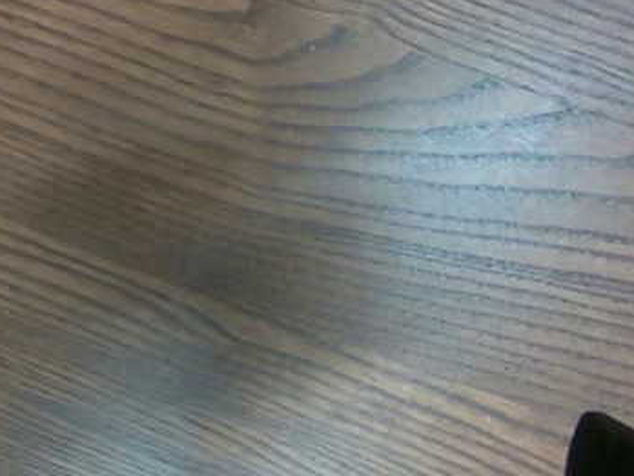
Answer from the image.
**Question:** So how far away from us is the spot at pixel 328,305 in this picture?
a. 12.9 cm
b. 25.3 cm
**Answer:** b

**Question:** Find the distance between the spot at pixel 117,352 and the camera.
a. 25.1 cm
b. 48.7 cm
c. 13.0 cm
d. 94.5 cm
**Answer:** a

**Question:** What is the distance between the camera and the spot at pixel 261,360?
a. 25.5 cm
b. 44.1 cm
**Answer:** a

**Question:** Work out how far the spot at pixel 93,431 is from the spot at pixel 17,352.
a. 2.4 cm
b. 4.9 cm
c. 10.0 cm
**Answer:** b

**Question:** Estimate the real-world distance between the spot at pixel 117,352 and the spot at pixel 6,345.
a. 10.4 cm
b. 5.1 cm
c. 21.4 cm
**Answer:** b

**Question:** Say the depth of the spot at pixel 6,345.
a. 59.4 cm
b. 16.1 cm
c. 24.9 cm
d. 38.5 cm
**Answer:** c

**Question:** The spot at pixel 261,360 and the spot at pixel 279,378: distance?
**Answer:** 1.1 cm

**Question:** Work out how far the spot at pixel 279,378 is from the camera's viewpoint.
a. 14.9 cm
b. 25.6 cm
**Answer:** b

